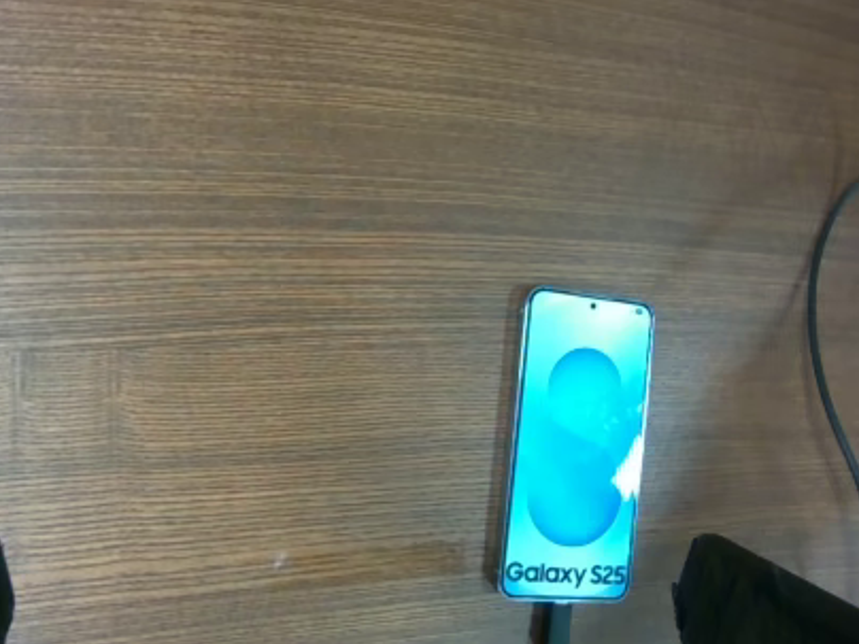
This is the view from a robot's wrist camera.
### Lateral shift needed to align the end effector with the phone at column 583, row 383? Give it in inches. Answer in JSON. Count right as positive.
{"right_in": 4}

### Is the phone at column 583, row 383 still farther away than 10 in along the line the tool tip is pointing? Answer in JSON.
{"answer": false}

